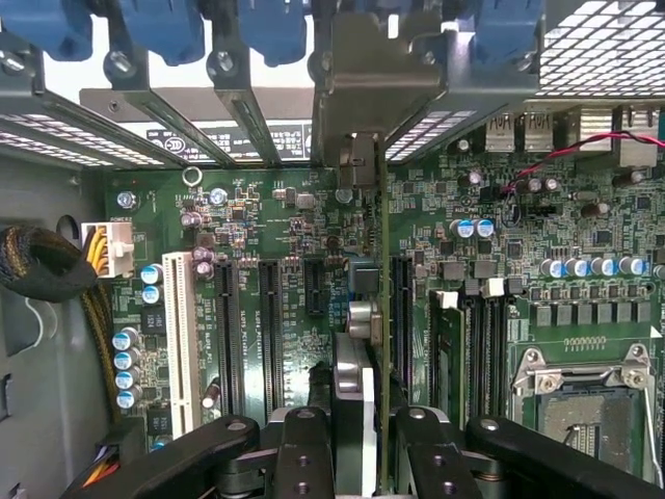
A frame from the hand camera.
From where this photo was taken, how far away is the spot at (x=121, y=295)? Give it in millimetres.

189 mm

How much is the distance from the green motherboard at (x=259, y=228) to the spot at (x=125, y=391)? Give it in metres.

0.097 m

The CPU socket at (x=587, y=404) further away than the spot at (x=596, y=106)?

yes

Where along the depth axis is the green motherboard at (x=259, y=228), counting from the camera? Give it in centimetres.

19.1 cm

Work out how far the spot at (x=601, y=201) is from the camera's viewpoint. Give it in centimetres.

20.0 cm

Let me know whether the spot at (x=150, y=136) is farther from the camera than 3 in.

yes

